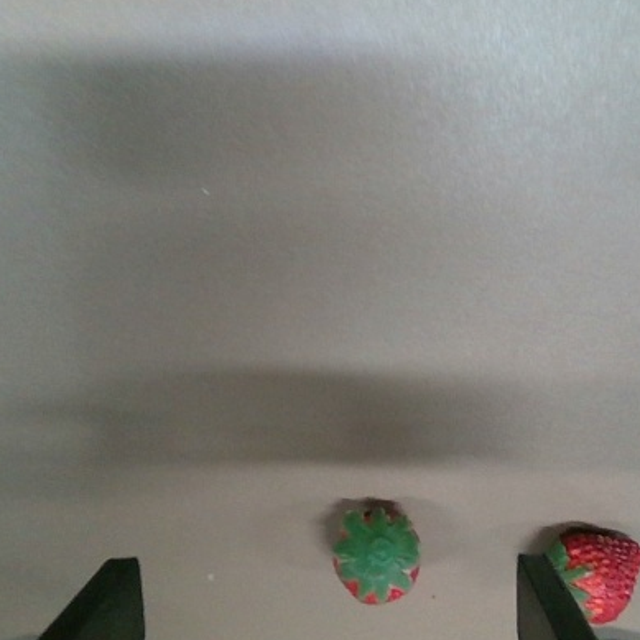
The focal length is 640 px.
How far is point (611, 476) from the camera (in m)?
0.229
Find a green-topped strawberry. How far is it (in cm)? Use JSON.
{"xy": [377, 550], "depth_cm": 21.5}
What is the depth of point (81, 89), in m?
0.177
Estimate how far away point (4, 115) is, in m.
0.179
